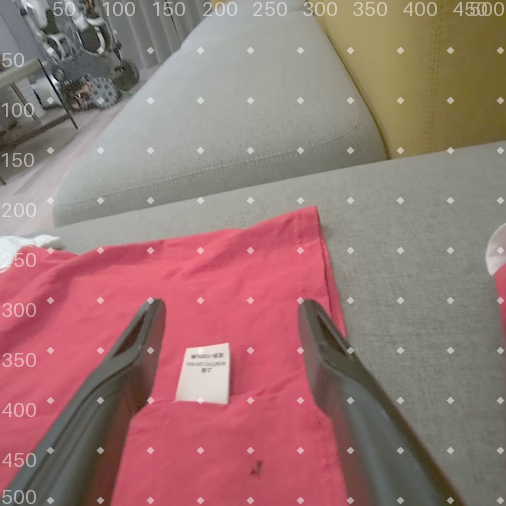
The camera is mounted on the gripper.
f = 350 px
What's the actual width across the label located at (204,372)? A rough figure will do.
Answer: 3 cm
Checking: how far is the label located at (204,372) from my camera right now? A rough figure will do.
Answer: 18 cm
